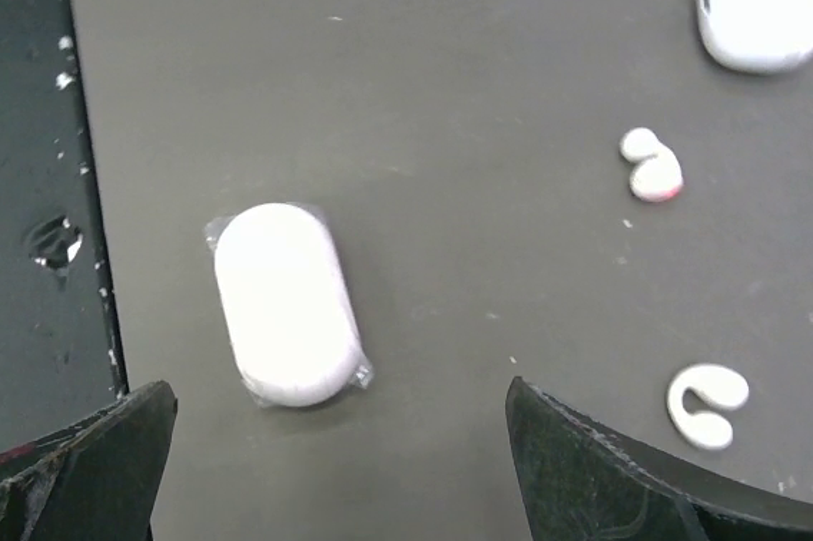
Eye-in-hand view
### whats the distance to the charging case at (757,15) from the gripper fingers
22.4 centimeters

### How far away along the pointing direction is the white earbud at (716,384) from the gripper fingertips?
2.6 centimeters

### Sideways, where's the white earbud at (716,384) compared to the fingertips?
Right by 12.9 centimeters

